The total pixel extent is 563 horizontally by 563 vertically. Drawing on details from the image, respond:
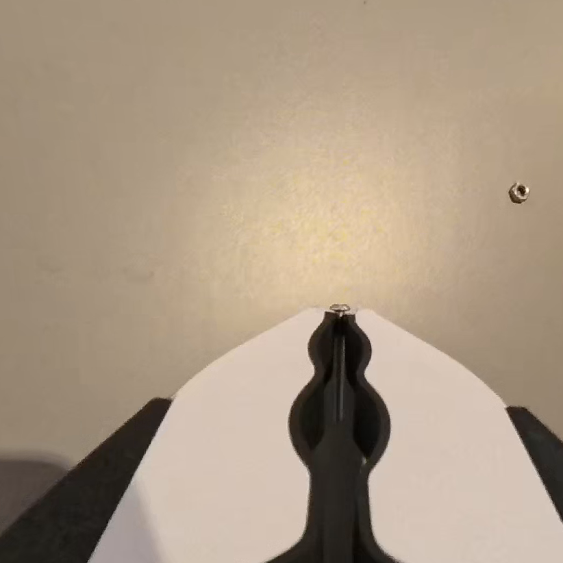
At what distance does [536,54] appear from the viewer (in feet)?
0.57

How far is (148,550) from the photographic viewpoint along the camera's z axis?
68mm

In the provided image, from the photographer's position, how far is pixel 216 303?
14.6cm

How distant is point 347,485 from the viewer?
0.14 metres

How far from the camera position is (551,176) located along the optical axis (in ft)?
0.56

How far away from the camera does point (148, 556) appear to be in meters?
0.07

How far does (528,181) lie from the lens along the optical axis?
6.61 inches

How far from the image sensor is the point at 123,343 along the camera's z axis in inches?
5.54
